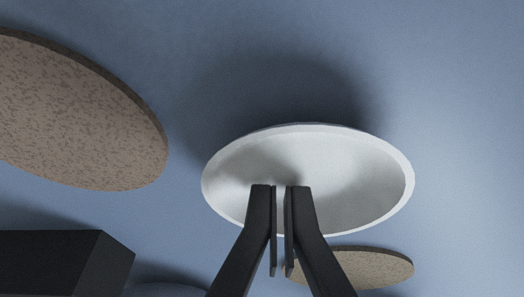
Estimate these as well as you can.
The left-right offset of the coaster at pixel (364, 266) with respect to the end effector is 2.8 inches right.
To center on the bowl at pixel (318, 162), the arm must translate right.
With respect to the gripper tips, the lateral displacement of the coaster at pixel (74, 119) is 3.1 inches left.
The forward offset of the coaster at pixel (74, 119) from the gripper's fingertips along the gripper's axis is 0.3 inches.
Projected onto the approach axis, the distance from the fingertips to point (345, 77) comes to 0.3 inches.
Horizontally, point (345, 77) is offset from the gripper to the right.
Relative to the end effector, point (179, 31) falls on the left.
